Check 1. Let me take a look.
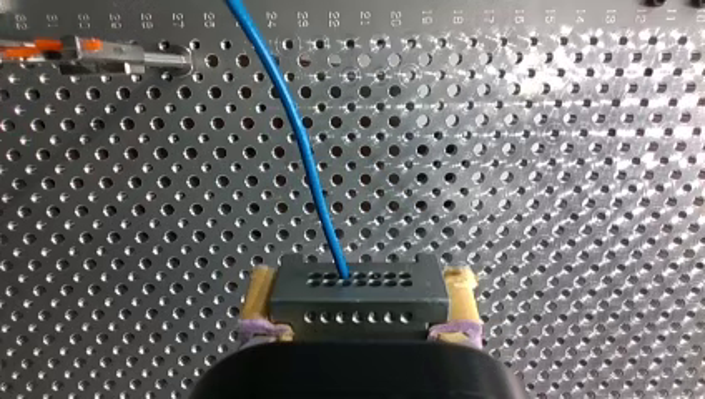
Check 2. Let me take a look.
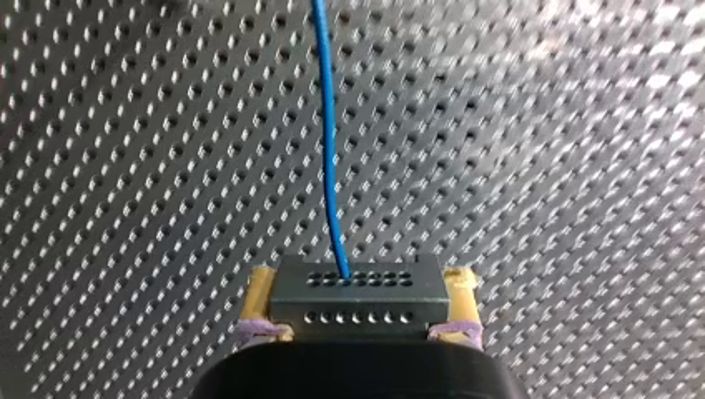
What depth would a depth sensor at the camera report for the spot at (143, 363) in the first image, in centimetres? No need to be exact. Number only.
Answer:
39
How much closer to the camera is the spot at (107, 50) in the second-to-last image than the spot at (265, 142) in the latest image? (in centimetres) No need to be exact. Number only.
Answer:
15
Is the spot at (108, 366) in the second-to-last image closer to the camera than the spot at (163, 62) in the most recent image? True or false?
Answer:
False.
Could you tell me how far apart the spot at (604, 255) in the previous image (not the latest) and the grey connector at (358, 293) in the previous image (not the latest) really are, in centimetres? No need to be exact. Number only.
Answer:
32
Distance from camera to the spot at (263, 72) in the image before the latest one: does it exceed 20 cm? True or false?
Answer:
True.
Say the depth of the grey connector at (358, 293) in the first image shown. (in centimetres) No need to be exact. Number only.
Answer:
11
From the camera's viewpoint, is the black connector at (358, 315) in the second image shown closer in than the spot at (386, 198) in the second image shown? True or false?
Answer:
True.
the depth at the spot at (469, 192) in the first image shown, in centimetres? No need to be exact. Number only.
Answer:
36
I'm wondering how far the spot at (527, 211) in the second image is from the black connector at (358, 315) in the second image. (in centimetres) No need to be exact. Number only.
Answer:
27
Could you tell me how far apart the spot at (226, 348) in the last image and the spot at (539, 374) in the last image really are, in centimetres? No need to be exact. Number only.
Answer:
25
